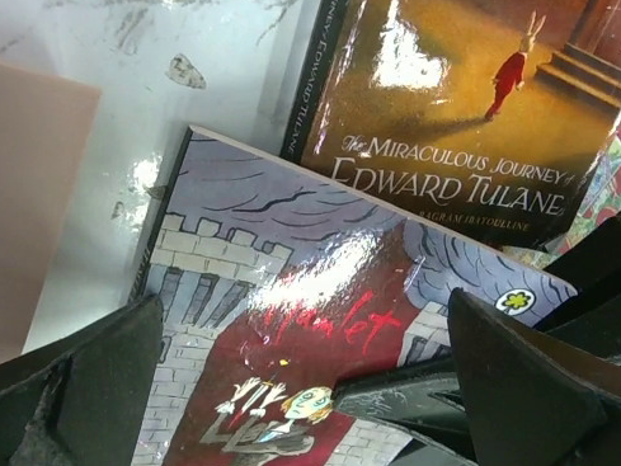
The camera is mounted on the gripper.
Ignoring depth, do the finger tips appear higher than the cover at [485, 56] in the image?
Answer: no
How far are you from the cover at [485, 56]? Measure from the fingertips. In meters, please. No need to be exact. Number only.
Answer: 0.09
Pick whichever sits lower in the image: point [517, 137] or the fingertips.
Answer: the fingertips
